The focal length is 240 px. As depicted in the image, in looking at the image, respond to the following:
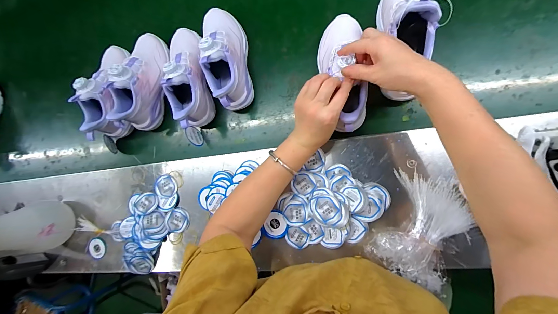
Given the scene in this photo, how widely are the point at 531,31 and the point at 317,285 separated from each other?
53.6 cm

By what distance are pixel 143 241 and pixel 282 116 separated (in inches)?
15.09

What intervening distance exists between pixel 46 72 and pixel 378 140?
2.595 feet

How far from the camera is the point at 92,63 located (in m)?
0.64

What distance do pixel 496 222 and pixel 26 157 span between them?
943 mm

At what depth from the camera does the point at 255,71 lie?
1.677 feet

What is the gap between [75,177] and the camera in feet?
1.76

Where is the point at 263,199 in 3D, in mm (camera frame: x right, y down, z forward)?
(-25, 70, 392)

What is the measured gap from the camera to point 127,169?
1.709 feet

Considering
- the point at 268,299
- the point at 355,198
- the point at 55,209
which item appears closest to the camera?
the point at 268,299

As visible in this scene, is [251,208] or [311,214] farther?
[311,214]

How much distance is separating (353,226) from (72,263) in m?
0.63

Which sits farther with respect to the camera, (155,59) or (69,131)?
(69,131)

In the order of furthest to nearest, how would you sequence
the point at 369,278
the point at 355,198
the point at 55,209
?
1. the point at 55,209
2. the point at 355,198
3. the point at 369,278

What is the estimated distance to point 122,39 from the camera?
56.7 centimetres

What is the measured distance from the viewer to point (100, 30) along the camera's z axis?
0.62 meters

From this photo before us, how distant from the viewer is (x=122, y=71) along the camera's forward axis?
1.489 feet

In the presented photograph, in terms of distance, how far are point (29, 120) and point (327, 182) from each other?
0.76 metres

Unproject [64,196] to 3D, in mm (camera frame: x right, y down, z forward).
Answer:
(-494, 91, 551)

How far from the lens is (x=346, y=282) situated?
0.35 meters

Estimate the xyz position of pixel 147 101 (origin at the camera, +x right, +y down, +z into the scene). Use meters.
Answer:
(-0.273, -0.116, 0.497)

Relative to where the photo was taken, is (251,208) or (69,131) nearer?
(251,208)

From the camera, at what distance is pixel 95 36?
625mm
